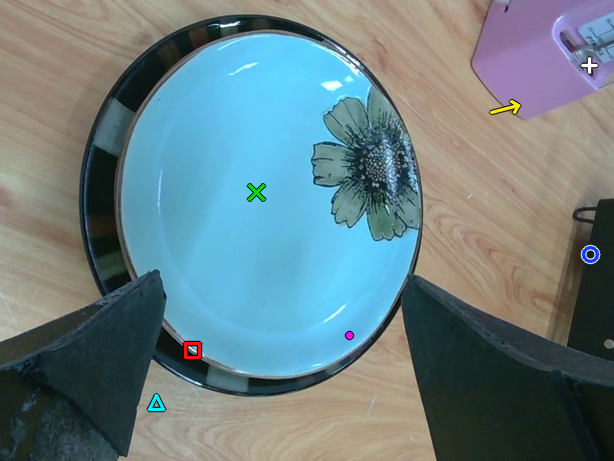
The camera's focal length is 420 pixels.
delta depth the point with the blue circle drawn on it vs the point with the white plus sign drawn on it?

It's 7.8 cm farther away.

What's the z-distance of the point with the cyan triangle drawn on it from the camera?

23.3 cm.

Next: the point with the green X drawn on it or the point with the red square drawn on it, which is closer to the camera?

The point with the red square drawn on it, I think.

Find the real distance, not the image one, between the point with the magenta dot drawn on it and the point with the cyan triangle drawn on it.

Around 12.2 cm, point to point.

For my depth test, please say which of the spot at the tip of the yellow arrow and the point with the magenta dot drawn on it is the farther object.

Looks like the spot at the tip of the yellow arrow.

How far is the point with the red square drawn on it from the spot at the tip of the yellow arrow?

Roughly 35.8 cm in a straight line.

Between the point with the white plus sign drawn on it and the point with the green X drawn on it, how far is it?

Looks like 30.1 cm.

